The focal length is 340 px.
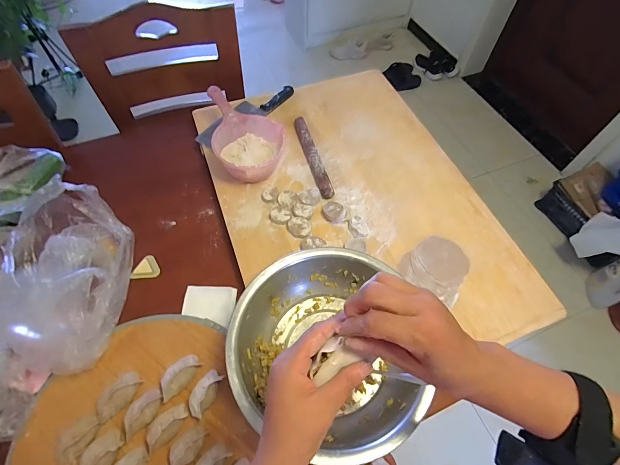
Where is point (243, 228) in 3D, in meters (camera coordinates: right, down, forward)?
(-0.138, -0.008, 0.697)

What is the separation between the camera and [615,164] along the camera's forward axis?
5.223 feet

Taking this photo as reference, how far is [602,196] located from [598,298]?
1.532 ft

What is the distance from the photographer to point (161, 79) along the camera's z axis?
3.302 feet

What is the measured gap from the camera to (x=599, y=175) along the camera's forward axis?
5.083ft

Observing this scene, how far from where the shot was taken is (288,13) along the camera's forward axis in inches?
87.75

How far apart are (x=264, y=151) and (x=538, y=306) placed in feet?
2.094

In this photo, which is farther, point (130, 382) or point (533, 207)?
point (533, 207)

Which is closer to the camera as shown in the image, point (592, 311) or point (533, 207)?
point (592, 311)

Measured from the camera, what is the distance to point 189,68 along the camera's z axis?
1004 mm

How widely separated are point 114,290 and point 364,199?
1.699 feet

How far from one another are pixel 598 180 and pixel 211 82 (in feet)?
5.679

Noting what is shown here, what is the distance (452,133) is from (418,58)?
1.972 ft

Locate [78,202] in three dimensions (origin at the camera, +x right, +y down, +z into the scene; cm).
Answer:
(-43.9, -5.8, 64.0)

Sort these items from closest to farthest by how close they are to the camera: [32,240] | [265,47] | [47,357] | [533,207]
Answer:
[47,357], [32,240], [533,207], [265,47]

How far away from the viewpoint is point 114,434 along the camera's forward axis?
50.7cm

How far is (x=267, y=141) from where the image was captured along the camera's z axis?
0.790 metres

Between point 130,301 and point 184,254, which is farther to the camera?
point 184,254

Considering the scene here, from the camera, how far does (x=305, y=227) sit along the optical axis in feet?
2.259

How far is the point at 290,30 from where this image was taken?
7.475ft

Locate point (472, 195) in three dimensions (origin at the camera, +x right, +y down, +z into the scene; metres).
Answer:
(0.359, -0.081, 0.739)

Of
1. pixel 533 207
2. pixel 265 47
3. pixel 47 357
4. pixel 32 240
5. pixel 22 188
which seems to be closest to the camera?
pixel 47 357

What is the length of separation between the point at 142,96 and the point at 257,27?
161.8 centimetres
